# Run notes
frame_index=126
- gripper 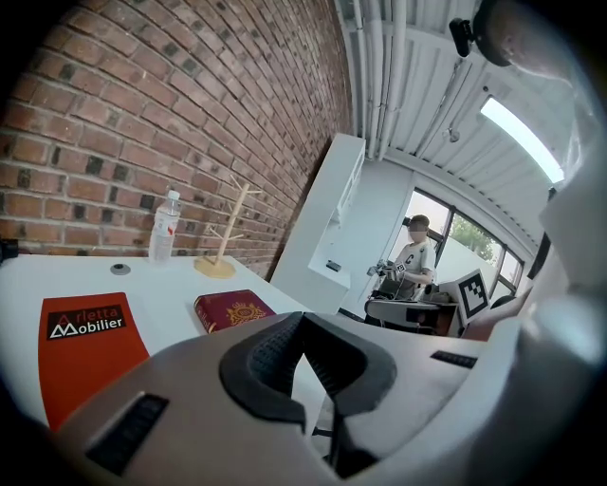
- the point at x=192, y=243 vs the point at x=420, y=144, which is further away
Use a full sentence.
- Given the point at x=192, y=243 and the point at x=420, y=144, the farther one from the lens is the point at x=420, y=144.
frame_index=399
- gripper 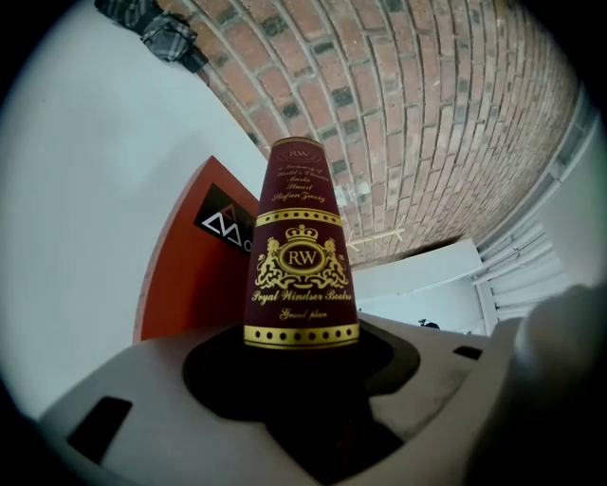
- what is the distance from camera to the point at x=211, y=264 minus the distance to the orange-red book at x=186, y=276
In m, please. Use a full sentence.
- Measured from the camera, the point at x=211, y=264 sits behind the orange-red book at x=186, y=276 by 0.02 m.
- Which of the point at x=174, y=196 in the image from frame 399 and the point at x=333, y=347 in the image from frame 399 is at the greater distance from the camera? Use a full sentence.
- Of the point at x=174, y=196 in the image from frame 399 and the point at x=333, y=347 in the image from frame 399, the one with the larger depth is the point at x=174, y=196 in the image from frame 399.
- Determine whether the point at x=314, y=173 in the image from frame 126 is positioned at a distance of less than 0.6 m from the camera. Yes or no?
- No.
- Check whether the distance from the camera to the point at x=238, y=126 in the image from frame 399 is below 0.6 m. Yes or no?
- Yes.
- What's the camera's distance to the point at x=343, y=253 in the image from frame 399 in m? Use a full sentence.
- The camera depth at the point at x=343, y=253 in the image from frame 399 is 0.10 m.
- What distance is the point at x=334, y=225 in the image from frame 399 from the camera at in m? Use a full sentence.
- The point at x=334, y=225 in the image from frame 399 is at a depth of 0.11 m.
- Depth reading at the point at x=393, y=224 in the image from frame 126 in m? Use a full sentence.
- Measured from the camera, the point at x=393, y=224 in the image from frame 126 is 2.04 m away.
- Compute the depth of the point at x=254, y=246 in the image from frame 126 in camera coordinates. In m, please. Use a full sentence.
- The point at x=254, y=246 in the image from frame 126 appears at a camera distance of 0.90 m.
